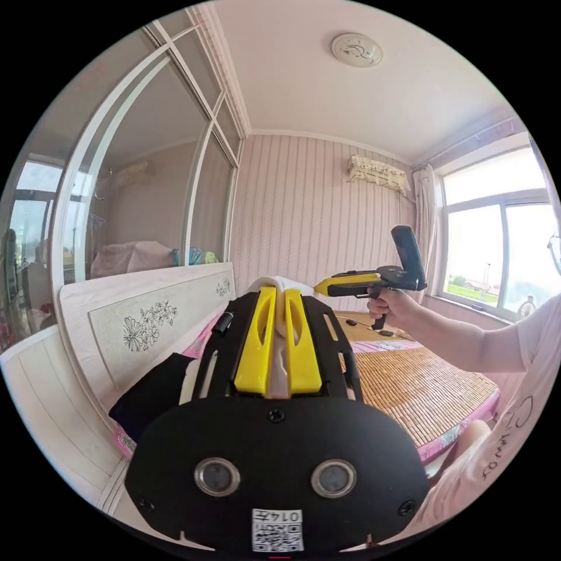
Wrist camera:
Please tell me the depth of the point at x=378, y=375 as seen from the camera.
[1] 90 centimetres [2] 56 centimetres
1
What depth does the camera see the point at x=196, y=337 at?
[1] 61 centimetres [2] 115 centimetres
2
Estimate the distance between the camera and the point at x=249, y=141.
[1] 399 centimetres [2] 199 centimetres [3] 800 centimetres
2
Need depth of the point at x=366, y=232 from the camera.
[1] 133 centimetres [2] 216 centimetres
2
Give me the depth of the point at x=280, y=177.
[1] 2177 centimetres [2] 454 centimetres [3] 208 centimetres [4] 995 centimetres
3
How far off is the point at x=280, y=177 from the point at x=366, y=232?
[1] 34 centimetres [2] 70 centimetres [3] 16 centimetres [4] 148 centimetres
4
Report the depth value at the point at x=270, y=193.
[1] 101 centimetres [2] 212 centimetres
2
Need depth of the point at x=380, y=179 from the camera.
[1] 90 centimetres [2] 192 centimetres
2
